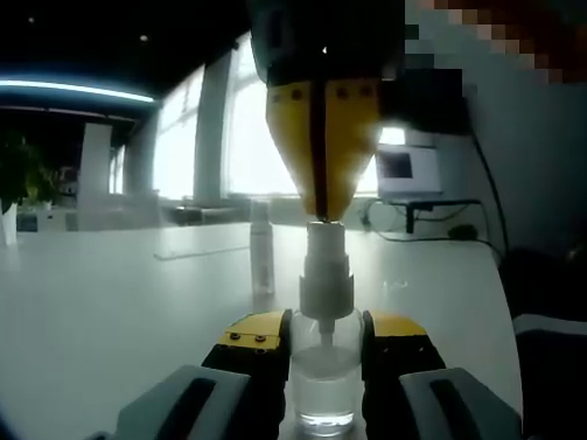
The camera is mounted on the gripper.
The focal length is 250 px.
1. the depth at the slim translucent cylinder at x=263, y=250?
11.9 inches
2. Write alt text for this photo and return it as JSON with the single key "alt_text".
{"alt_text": "Black and yellow gripper fingers around a small clear bottle with a white top, above a white table in a room with bright windows."}
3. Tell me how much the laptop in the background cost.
Can't tell from the photo.
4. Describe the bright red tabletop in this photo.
The tabletop is white, not red.
